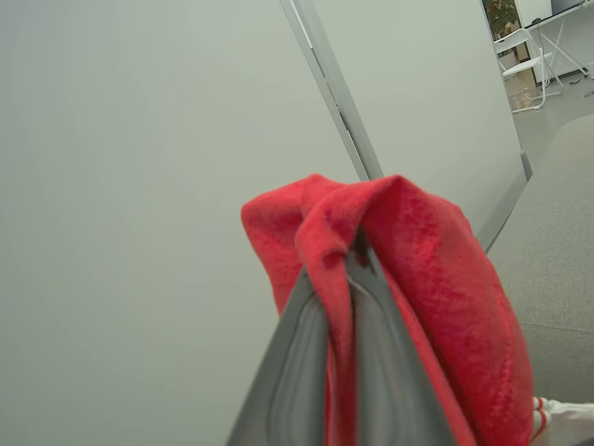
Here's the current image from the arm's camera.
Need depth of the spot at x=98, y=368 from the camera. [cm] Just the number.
43.1
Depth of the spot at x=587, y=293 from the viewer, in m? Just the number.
0.402
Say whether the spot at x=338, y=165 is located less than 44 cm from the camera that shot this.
no
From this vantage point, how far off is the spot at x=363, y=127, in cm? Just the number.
73.3
